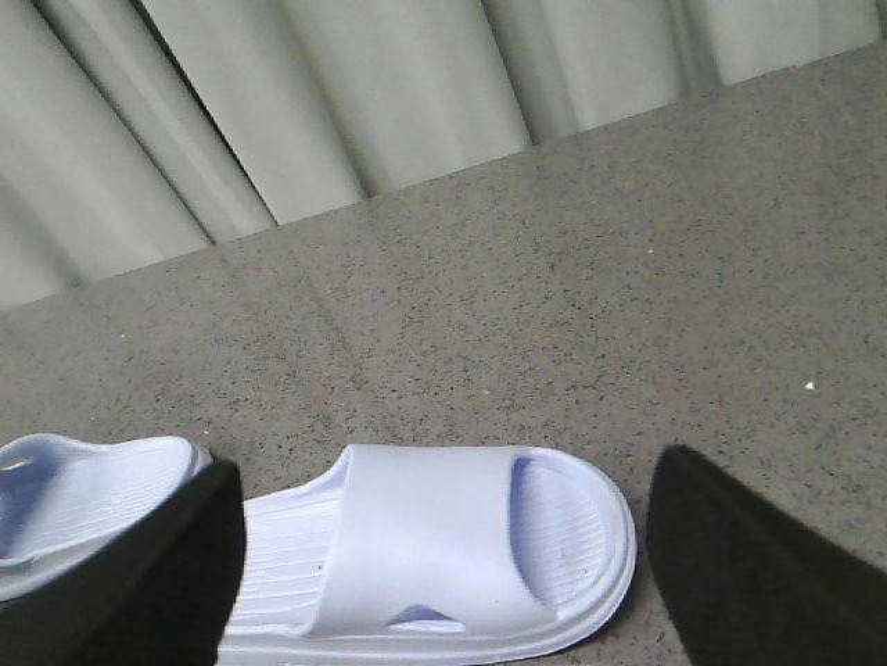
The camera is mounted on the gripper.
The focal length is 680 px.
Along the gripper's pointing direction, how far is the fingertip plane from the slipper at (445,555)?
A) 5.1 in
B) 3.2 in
A

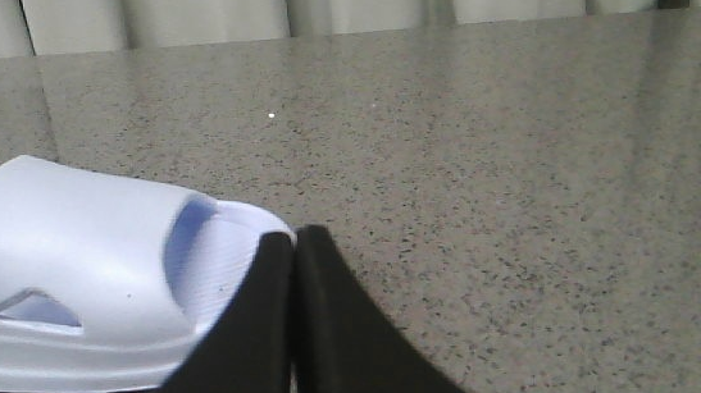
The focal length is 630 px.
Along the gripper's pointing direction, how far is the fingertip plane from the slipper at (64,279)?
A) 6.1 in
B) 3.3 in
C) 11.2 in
B

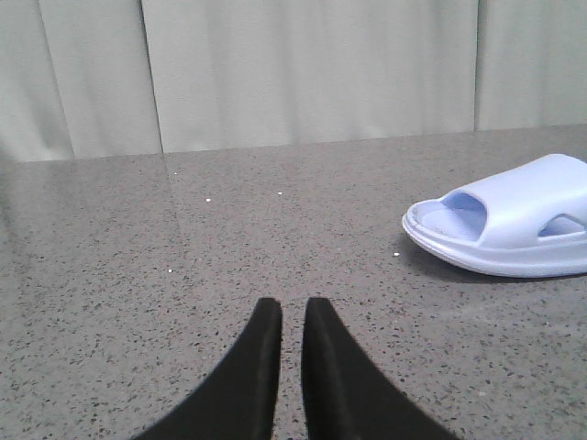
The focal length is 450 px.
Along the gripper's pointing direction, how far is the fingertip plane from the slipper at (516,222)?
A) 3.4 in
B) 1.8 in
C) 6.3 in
C

